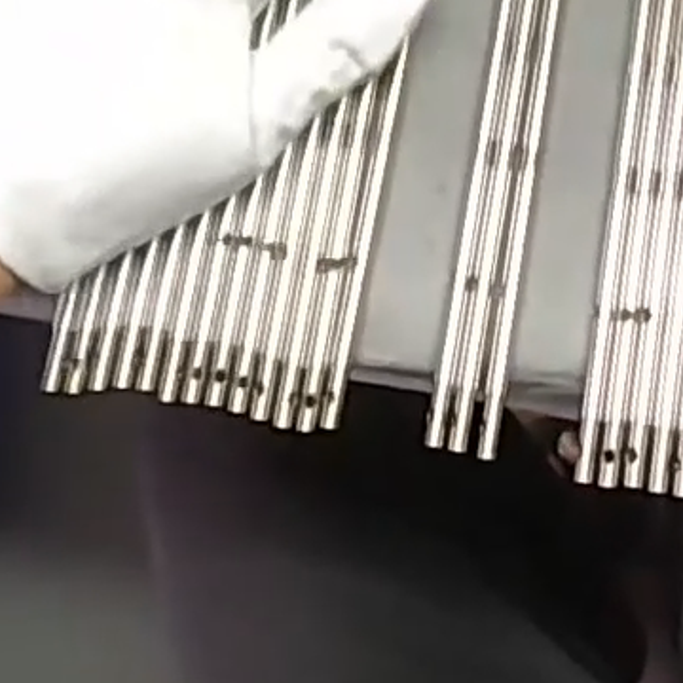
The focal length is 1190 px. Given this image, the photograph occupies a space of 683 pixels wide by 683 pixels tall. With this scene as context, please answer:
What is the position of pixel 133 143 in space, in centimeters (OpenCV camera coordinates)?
(-4.9, -4.7, 28.4)

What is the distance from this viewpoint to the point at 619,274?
296mm

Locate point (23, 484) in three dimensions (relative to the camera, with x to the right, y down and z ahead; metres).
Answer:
(-0.291, 0.130, 1.153)

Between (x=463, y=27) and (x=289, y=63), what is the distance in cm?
5.2

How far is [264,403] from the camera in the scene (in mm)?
306

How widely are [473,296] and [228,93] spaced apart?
7.9cm

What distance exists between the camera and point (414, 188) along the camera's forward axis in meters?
0.310

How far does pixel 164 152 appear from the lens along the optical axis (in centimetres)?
28.7

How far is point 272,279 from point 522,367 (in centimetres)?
6.8

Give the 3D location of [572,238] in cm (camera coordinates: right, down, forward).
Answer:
(5.9, -2.7, 30.1)

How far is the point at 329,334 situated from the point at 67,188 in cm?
7.3

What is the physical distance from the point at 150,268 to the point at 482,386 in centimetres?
9.2

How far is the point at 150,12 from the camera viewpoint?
11.48 inches

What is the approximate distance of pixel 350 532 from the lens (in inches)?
21.36

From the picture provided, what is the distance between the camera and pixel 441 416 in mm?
299

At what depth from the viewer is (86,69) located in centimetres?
28.7

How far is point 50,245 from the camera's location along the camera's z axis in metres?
0.281

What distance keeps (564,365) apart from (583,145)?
0.057m
